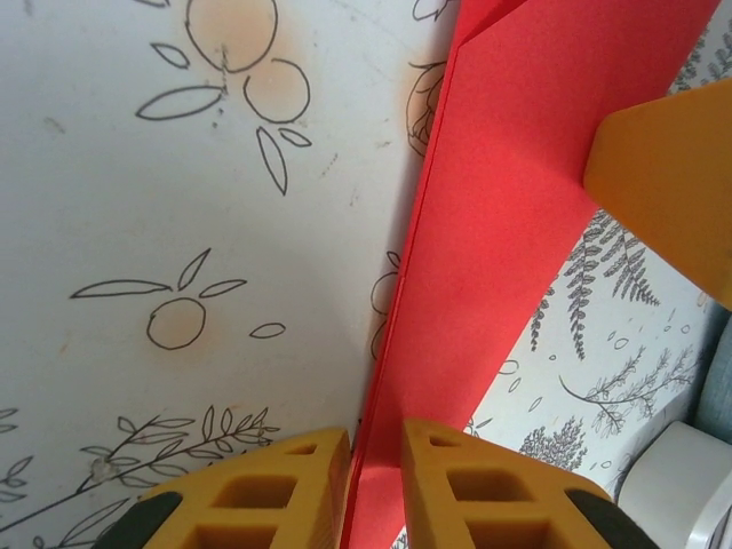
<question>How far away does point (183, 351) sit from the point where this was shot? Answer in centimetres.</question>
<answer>6.8</answer>
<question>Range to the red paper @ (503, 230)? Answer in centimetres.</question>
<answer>9.1</answer>
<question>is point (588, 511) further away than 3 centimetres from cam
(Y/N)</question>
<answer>Y</answer>
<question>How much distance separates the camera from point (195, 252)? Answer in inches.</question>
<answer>2.5</answer>
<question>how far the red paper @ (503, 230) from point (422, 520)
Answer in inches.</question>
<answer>2.2</answer>
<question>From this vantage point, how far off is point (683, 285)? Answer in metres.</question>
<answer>0.165</answer>
